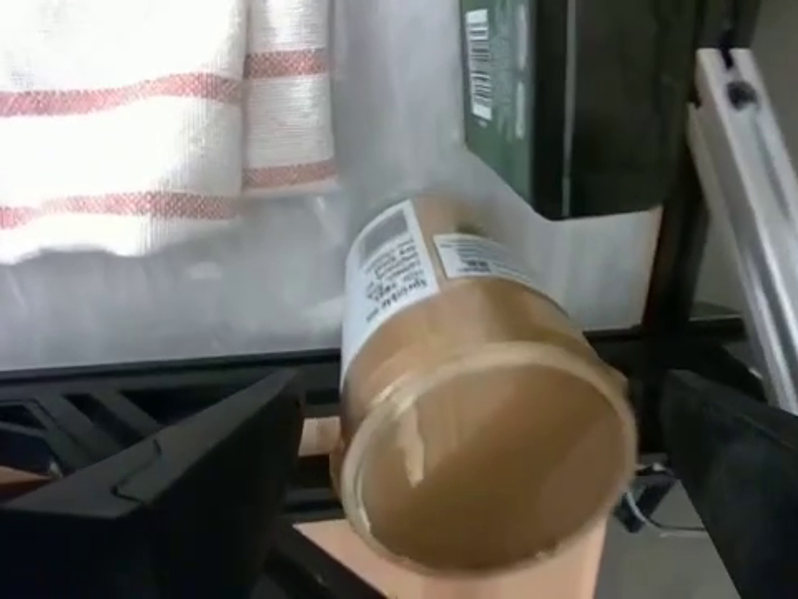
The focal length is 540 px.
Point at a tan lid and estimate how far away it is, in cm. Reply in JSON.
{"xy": [489, 465], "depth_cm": 11.2}
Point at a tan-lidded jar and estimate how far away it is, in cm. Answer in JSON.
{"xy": [489, 423], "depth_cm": 10.7}
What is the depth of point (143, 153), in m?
0.142
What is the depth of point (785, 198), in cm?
16.7
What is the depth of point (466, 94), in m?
0.173
